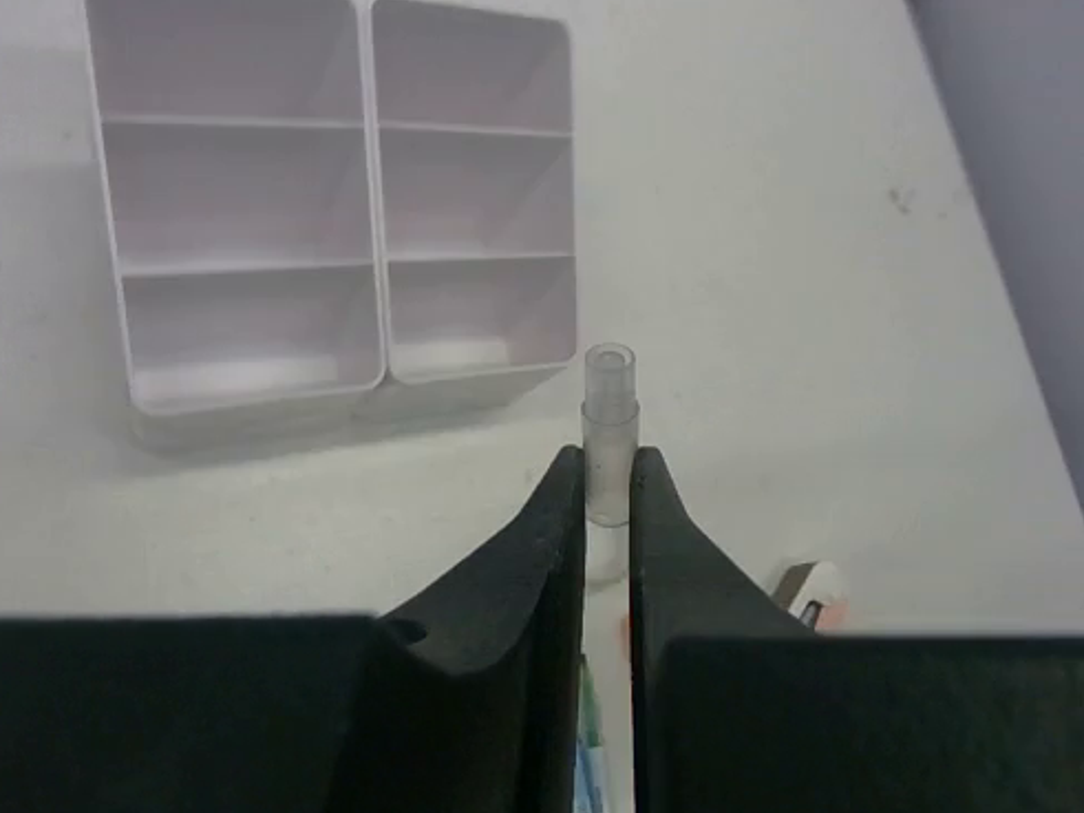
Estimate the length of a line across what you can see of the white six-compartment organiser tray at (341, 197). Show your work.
Actual size ~ 19.1 cm
Edge pixels: (107, 205), (573, 187)
Size in pixels = sqrt((573 - 107)**2 + (205 - 187)**2) = 466 px
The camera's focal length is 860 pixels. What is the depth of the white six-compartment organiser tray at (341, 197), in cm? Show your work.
Depth = focal length * actual size / size in pixels = 860 * 19.1 / 466 = 35.2 cm
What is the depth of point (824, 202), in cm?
64.0
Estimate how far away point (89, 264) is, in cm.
38.5
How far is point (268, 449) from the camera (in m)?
0.397
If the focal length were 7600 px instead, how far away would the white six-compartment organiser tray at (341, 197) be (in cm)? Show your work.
Depth = focal length * actual size / size in pixels = 7600 * 19.1 / 466 = 311.5 cm
